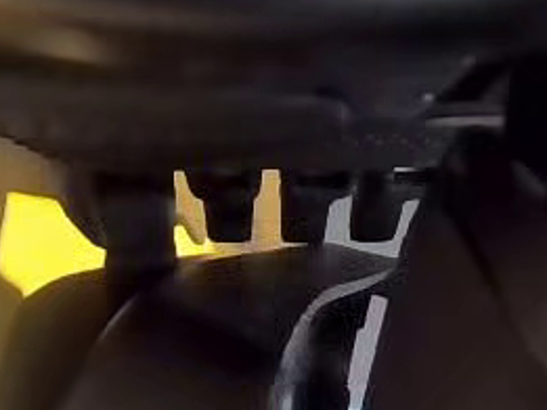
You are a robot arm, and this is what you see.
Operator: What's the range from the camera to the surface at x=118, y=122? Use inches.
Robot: 2.7 inches, roughly.
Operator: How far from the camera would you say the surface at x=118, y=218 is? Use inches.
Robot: I'd say 4.1 inches.
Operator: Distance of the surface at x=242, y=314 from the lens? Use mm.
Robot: It's roughly 93 millimeters from the lens.
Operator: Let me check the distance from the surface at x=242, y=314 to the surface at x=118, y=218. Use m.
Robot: Close to 0.028 meters.
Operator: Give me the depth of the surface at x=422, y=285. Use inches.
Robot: 2.4 inches.
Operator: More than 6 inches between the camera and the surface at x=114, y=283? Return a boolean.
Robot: False
